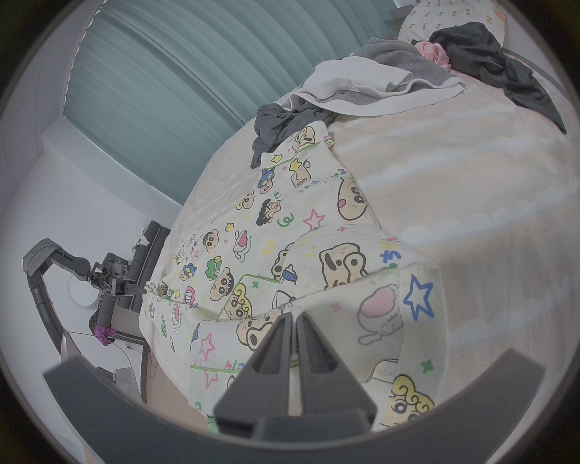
the surface at <181, 106>-the surface at <291, 166> closer to camera:
the surface at <291, 166>
the surface at <150, 245> vs the surface at <243, 111> farther:
the surface at <150, 245>
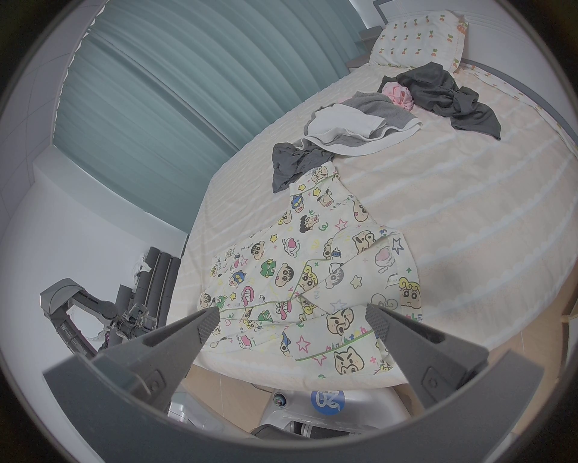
the surface at <309, 188>-the surface at <399, 214> closer to camera:
the surface at <399, 214>
the surface at <337, 332> vs the surface at <188, 178> farther:
the surface at <188, 178>
